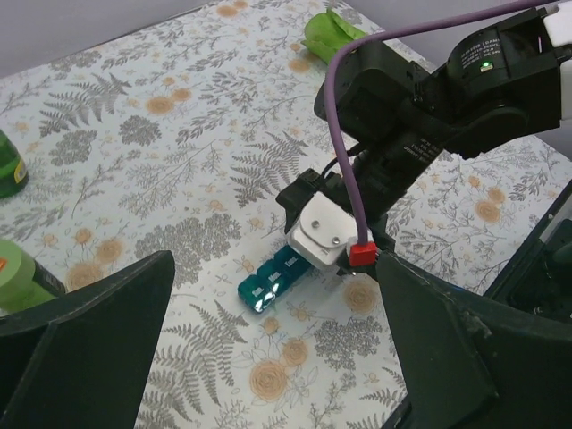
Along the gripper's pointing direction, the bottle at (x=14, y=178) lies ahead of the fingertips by 22.0cm.
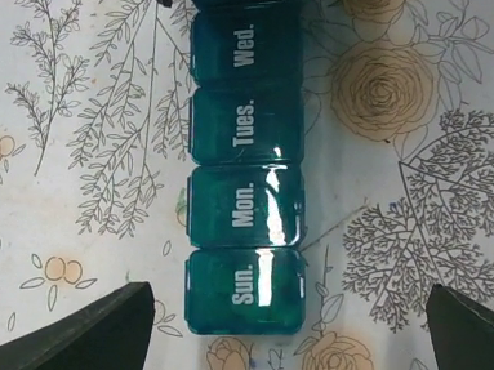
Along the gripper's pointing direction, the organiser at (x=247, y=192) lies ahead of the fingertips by 3.8cm.
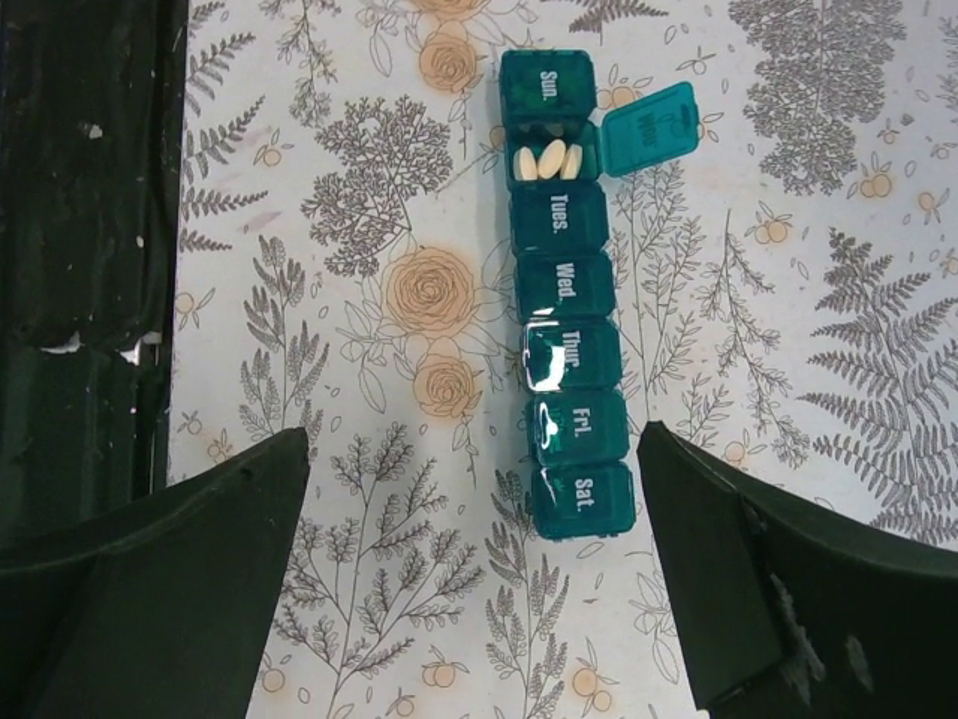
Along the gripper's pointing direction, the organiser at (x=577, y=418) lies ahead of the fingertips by 5.1cm.
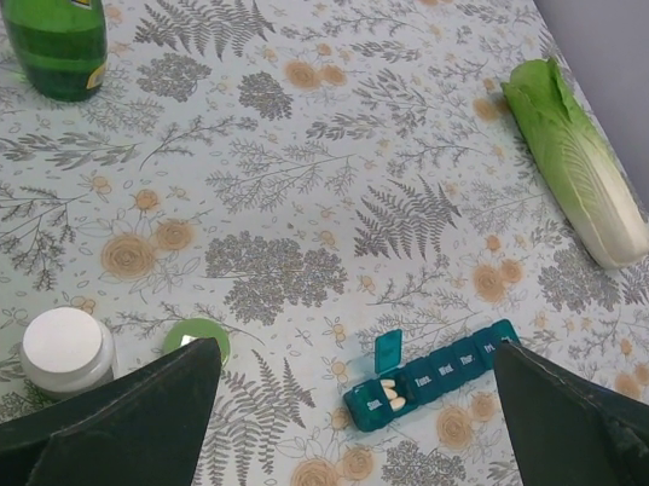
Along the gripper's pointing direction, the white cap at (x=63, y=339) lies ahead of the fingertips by 6.7cm.
